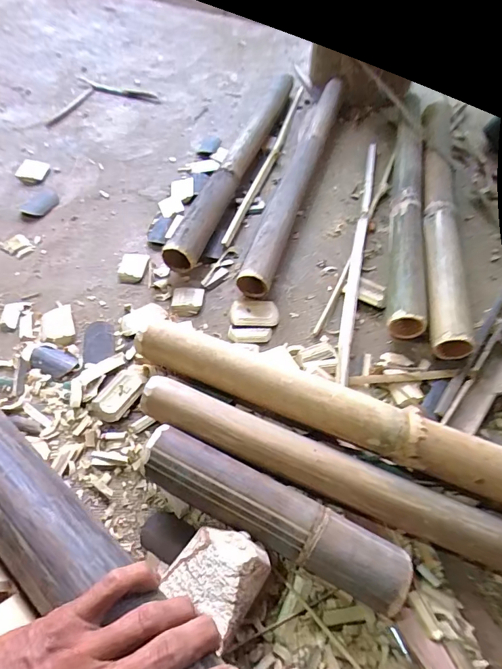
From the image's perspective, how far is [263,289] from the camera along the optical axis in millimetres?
548

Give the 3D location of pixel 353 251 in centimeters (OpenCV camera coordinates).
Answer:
(16.5, -13.4, 62.4)

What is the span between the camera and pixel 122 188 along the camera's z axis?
2.327 ft

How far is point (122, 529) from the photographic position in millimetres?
398

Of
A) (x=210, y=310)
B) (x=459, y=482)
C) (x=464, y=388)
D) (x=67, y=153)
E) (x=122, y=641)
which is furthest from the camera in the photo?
(x=67, y=153)

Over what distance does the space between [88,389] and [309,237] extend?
1.372 ft

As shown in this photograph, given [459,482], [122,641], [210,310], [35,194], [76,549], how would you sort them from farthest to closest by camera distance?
[35,194]
[210,310]
[459,482]
[76,549]
[122,641]

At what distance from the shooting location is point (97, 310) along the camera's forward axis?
1.811 feet

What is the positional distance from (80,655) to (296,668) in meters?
0.200

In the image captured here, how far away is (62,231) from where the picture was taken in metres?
0.640

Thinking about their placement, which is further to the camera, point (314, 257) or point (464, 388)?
point (314, 257)

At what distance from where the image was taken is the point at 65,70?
36.71 inches

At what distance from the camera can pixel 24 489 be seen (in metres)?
0.315

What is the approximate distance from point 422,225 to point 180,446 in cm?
50.5

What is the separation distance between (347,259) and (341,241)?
1.76 inches

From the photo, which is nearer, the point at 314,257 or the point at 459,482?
the point at 459,482

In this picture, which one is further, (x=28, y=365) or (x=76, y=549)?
(x=28, y=365)

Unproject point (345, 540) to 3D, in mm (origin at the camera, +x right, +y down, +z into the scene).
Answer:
(83, 182, 341)

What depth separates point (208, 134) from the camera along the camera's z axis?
0.805m

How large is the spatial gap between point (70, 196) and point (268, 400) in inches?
20.97

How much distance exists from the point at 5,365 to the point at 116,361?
5.67 inches

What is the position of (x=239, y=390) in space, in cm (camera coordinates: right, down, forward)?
(-1.3, 6.3, 43.4)

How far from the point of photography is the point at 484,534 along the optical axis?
0.355 m
